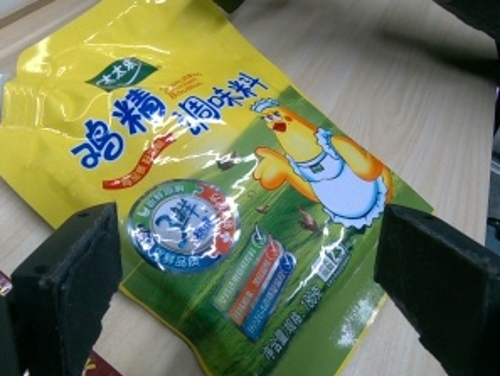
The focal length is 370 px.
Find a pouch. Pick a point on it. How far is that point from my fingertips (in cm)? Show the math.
Where the fingertips would meet: pixel (250, 223), depth: about 11.2 cm
Pouch: pixel (197, 169), depth: about 15.5 cm
Ahead = object depth - fingertip depth = 15.5 - 11.2 = 4.3 cm
Right of the fingertips: about -1.8 cm
Down from the fingertips: about -2.0 cm
Distance = sqrt(ahead^2 + right^2 + down^2) = sqrt(4.3^2 + (-1.8)^2 + (-2.0)^2) = 5.1 cm
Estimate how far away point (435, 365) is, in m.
0.150
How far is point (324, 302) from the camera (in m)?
0.135
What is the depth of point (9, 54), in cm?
19.4
